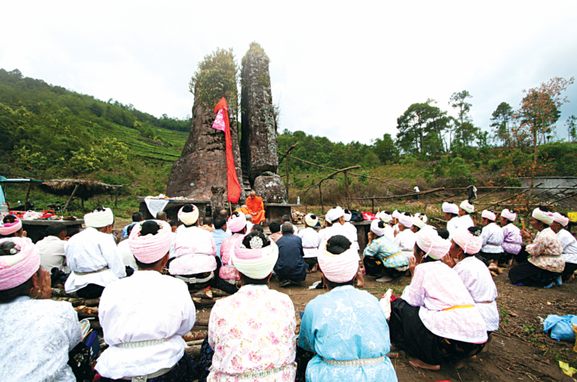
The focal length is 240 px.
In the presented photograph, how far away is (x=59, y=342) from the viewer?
5.04 feet

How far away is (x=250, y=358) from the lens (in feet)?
4.78

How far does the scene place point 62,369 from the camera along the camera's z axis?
5.12 feet

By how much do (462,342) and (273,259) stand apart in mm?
1841

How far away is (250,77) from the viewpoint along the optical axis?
37.7 ft

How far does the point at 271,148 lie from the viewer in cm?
1116

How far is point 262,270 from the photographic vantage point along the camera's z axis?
1.79 meters

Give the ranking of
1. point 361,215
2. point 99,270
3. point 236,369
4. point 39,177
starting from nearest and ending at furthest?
point 236,369 < point 99,270 < point 361,215 < point 39,177

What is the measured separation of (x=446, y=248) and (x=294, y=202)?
12.2 metres

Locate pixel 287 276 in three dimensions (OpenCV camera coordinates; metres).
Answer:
(-0.01, 1.59, 4.57)

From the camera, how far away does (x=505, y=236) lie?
18.7 feet

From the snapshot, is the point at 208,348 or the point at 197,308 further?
the point at 197,308

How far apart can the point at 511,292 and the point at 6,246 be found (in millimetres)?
6632

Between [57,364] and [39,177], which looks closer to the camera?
[57,364]

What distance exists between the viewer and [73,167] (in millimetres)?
17078

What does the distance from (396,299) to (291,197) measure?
40.7 ft

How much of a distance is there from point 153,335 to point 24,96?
47.9 meters

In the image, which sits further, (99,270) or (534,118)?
(534,118)

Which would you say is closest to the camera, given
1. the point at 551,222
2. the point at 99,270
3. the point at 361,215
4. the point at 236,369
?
the point at 236,369

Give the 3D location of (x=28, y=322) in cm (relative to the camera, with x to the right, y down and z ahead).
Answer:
(-155, 79, 146)

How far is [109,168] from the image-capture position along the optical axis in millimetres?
24344

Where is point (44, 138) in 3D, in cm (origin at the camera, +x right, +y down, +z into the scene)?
(-1915, -415, 1925)

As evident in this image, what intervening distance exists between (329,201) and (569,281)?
9.02 meters
